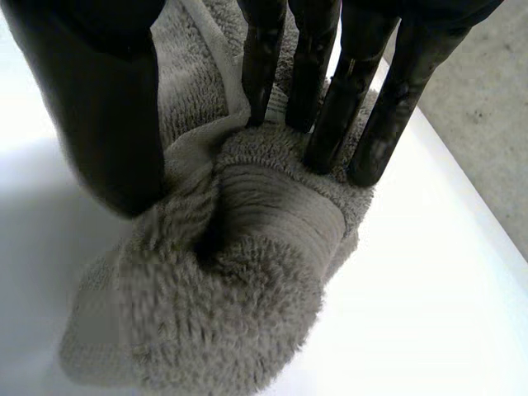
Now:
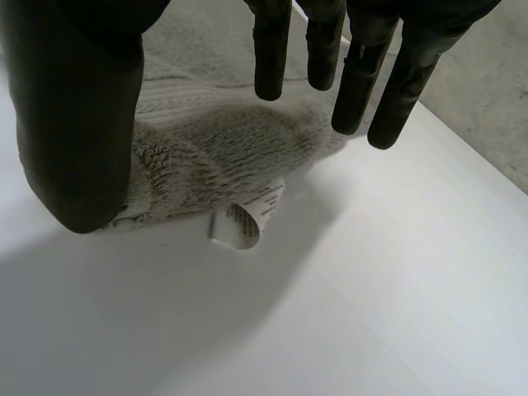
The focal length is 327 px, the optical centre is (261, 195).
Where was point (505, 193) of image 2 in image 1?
[527, 284]
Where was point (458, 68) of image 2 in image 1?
[513, 158]
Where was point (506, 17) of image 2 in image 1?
out of view
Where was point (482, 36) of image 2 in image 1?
out of view
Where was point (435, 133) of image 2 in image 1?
[476, 212]
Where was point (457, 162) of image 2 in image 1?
[490, 245]
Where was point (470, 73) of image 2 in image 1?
[523, 166]
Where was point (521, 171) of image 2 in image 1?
out of view
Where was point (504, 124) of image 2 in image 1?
out of view
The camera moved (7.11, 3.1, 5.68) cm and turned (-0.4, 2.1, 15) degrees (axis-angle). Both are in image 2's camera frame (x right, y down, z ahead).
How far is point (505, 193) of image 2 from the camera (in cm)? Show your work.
In image 1: (527, 284)
Lens distortion: small
With the camera's turn undone = (527, 284) rotated by (0.4, -2.1, -15) degrees = (521, 211)
Disparity in y = 211 - 193 = 18 px
Pixels from centre = 211 - 195 = 16 px
Depth = (focal length * move down - pixels from centre * move ahead) / disparity = (327 * 3.1 - 16 * 5.68) / 18 = (1013.7 - 90.88) / 18 = 922.82 / 18 = 51.3 cm
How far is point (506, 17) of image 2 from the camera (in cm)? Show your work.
In image 1: out of view, so can't triangulate
Depth by eye ≈ 48.7 cm
